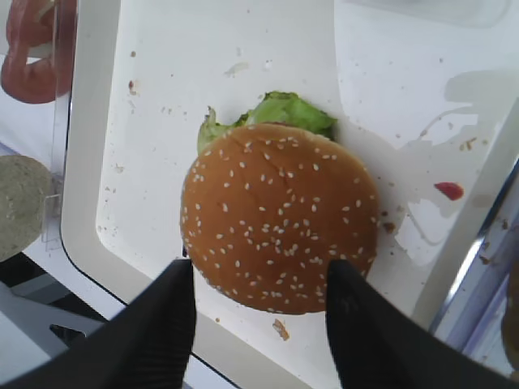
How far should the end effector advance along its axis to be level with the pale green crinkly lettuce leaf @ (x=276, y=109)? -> 9.7 cm.
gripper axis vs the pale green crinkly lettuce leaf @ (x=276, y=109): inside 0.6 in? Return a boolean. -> False
